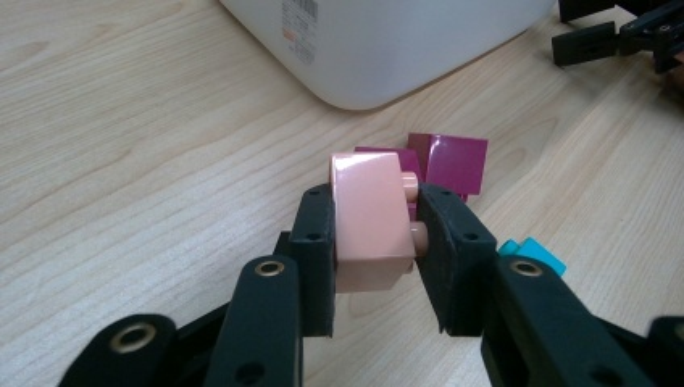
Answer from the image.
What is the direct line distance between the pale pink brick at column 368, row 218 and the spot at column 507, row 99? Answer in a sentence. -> As the crow flies, the pale pink brick at column 368, row 218 to the spot at column 507, row 99 is 8.0 in.
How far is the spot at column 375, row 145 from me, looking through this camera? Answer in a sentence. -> The depth at the spot at column 375, row 145 is 8.0 in.
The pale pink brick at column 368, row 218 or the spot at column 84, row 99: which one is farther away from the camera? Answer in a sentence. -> Between the spot at column 84, row 99 and the pale pink brick at column 368, row 218, the one that lies farther from the camera is the spot at column 84, row 99.
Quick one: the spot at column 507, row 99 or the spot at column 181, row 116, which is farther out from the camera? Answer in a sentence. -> Between the spot at column 181, row 116 and the spot at column 507, row 99, the greater distance from the camera belongs to the spot at column 507, row 99.
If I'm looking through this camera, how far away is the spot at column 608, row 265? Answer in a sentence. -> Along the camera's viewing axis, the spot at column 608, row 265 is 7.4 in out.
